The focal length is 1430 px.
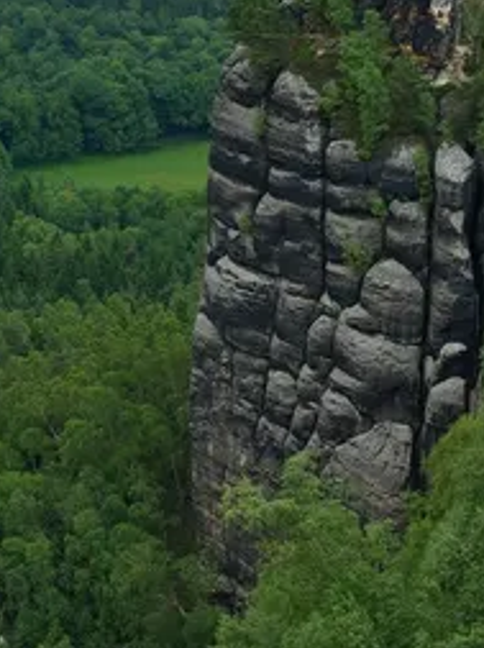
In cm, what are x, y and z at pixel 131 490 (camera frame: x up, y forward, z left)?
(-754, 6627, 496)

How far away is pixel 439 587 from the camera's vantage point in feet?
84.0

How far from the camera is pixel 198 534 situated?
2584 inches

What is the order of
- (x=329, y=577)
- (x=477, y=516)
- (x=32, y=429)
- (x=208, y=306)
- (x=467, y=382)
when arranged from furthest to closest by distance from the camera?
(x=32, y=429)
(x=208, y=306)
(x=467, y=382)
(x=329, y=577)
(x=477, y=516)

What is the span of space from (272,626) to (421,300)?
76.5 feet

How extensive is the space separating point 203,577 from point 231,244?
46.6ft

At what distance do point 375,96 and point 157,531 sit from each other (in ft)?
78.0

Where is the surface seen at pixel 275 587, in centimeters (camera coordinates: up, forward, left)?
(-581, 3203, -75)

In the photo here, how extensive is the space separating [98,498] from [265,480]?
9.98 m

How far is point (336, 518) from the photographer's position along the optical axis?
32010 mm

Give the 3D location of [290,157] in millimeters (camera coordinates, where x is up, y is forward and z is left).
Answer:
(6492, 55734, -1897)

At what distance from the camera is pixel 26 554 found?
2512 inches

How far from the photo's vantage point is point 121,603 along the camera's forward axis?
6082cm

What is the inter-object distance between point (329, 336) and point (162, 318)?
25.3 meters

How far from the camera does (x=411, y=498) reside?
137ft

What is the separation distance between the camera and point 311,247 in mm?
55783

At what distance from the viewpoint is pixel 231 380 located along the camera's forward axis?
60.7m

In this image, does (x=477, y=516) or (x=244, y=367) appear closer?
(x=477, y=516)

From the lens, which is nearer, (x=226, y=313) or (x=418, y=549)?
(x=418, y=549)

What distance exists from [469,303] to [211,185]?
13.4 m

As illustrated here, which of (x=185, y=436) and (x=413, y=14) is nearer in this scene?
(x=413, y=14)

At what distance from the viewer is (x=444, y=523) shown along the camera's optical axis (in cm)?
2787

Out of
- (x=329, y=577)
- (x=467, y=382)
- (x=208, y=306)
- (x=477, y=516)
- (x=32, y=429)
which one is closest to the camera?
(x=477, y=516)
